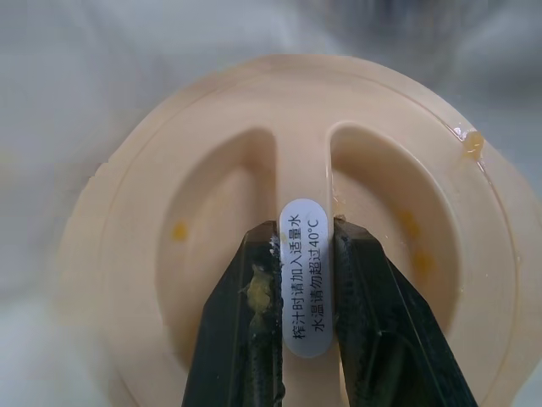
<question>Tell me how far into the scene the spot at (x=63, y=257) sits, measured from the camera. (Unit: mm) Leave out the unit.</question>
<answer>99</answer>
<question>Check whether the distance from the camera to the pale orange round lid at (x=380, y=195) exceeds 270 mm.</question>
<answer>No</answer>
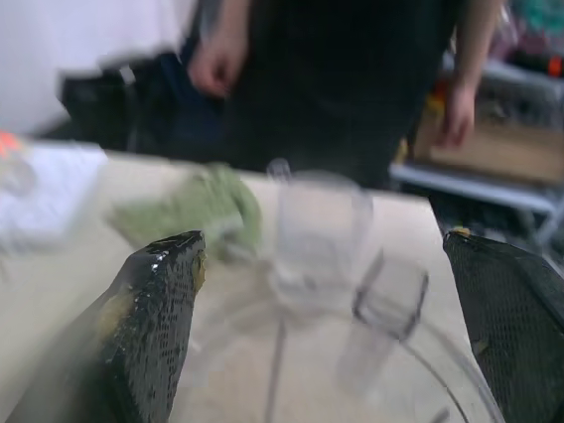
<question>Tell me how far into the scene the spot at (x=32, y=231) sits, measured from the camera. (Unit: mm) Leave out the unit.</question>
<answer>411</answer>
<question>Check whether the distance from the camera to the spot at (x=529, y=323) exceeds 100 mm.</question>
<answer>No</answer>
